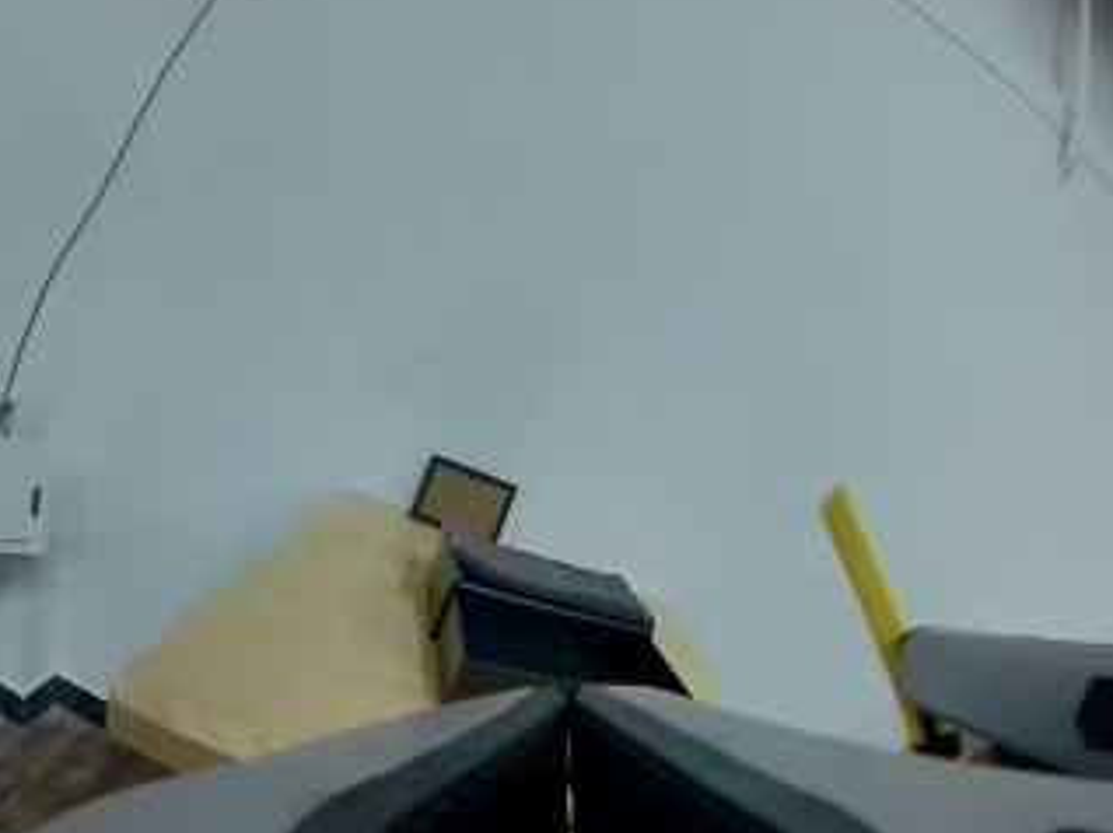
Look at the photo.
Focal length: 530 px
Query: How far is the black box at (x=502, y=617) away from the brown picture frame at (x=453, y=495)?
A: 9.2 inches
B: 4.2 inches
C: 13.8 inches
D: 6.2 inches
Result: C
